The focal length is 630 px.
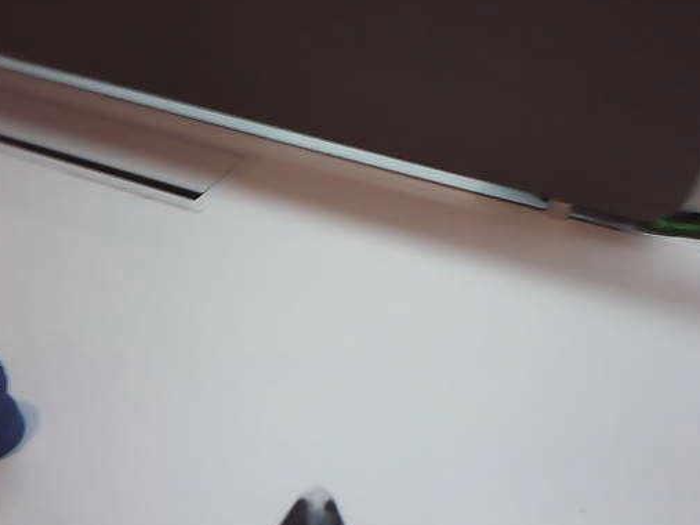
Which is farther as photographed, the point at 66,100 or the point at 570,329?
the point at 66,100

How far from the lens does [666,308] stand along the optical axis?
20.28 inches

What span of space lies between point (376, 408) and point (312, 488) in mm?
71

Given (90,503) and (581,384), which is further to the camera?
(581,384)

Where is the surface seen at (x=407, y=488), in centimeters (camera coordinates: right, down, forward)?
(3.4, 13.3, 37.2)

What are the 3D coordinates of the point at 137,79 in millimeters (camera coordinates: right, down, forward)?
(-235, -203, 705)

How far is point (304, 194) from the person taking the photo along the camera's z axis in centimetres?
61.5

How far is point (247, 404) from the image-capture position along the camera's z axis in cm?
41.2

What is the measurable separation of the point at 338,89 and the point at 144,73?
0.232m

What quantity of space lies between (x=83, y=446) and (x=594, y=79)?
18.39 inches

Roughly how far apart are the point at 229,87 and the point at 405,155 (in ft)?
0.653

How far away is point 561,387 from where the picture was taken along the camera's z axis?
441mm

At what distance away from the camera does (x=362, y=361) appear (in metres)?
0.448

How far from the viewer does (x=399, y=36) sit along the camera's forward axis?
55.9 centimetres

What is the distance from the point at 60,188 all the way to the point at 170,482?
0.341m

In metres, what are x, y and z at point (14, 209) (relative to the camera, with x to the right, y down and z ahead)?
(-0.292, -0.047, 0.562)

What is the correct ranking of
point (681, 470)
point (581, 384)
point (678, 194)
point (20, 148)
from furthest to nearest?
point (20, 148)
point (678, 194)
point (581, 384)
point (681, 470)

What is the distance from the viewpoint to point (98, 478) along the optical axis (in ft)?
1.198

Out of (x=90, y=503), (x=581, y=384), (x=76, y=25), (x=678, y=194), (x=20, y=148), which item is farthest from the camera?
(x=76, y=25)

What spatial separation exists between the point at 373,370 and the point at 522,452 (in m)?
0.112

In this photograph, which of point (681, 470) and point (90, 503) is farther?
point (681, 470)

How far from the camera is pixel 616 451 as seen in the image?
15.78 inches

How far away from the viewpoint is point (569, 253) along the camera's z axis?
56.6cm
